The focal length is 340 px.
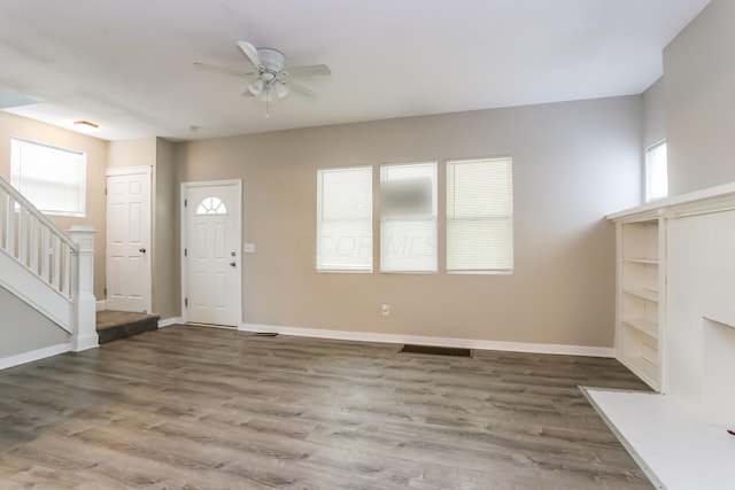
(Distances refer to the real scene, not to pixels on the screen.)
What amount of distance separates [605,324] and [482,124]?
259cm

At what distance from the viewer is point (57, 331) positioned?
3.81m

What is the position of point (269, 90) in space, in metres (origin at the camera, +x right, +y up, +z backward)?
(-0.85, 1.34, -2.93)

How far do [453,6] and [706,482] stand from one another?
3.02 m

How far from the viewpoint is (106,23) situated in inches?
95.4

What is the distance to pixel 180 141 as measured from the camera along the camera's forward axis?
17.0 ft

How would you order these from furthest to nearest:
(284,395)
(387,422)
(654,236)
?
(654,236) > (284,395) > (387,422)

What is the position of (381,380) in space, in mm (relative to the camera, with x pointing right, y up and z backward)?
(129, -1215, -3035)

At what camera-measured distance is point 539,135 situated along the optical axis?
3809 millimetres

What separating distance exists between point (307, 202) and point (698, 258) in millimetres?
3871

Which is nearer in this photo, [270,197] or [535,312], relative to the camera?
[535,312]

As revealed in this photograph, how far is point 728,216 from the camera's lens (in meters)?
2.02

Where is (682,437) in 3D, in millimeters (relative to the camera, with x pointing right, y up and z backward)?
(1923, -1177, -2064)

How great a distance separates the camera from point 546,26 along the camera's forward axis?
8.07 feet

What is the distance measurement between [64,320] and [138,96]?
264 cm

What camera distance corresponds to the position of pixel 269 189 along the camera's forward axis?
473 centimetres

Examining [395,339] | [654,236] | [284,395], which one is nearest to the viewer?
[284,395]

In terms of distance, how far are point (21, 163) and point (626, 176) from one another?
713 cm

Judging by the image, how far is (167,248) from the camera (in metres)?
5.08

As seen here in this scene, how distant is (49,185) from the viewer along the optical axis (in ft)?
14.9

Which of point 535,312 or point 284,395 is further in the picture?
point 535,312

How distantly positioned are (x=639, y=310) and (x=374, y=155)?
11.0 feet
